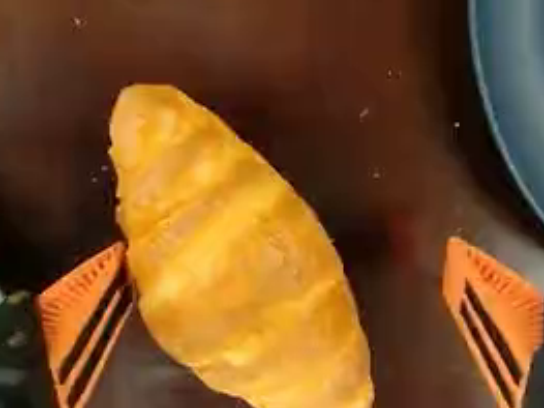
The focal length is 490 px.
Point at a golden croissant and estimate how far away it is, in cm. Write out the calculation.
Position in the image: (234, 261)
Endpoints: (138, 289), (324, 233)
Size in pixels = √((324 - 138)² + (289 - 233)²) = 194 px
Actual size ≈ 6.2 cm
Distance from the camera = focal length × actual size / size in pixels = 490 × 6.2 / 194 = 15.7 cm
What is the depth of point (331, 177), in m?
0.193
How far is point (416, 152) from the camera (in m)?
0.195
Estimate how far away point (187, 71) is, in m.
0.184
